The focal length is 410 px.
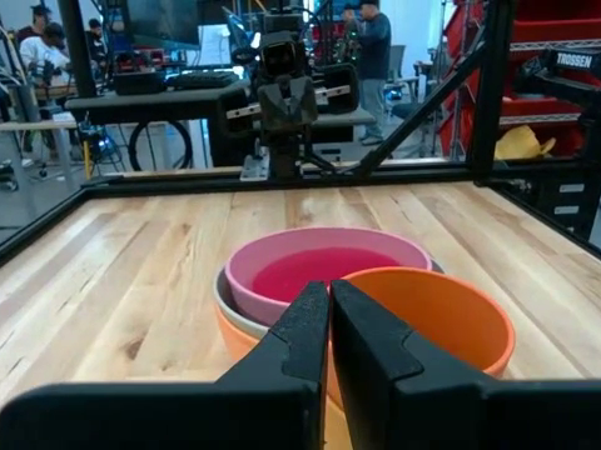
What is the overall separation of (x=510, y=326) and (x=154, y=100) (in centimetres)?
102.5

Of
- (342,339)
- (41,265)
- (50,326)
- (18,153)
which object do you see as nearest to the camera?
(342,339)

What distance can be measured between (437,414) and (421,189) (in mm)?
713

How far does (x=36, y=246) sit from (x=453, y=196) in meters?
0.64

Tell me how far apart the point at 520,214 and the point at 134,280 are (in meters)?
0.54

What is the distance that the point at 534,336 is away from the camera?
352 mm

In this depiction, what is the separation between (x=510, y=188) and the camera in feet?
2.36

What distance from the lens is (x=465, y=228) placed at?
22.20 inches

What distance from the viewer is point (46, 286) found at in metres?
0.45

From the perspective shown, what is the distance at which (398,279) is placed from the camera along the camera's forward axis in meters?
0.20

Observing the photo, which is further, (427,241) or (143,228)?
(143,228)

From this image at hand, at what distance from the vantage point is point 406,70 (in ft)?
14.50

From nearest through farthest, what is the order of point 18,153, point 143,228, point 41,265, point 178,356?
1. point 178,356
2. point 41,265
3. point 143,228
4. point 18,153

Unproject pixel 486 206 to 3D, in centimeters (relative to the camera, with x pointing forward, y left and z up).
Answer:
(63.5, -28.9, 2.8)

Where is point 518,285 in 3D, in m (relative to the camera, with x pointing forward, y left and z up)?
(0.425, -0.228, -0.064)

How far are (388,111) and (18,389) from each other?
156.90 inches

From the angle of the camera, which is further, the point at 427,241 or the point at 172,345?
the point at 427,241

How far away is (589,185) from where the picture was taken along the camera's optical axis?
0.76 metres

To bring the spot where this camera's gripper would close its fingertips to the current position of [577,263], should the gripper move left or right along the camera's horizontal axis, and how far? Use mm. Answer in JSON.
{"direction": "right", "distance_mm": 309}

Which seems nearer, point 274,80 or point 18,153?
point 274,80

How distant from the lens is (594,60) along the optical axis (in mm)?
706

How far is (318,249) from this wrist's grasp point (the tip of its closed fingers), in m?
0.26

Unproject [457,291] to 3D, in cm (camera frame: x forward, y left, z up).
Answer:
(18.7, -7.2, -3.1)

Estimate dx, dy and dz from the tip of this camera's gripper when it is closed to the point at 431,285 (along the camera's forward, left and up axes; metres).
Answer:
(0.086, -0.055, -0.009)

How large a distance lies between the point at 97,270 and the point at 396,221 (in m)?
0.41

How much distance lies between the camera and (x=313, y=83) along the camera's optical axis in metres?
0.56

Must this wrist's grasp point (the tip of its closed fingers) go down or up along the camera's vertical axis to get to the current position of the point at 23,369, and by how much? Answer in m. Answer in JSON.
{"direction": "down", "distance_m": 0.102}
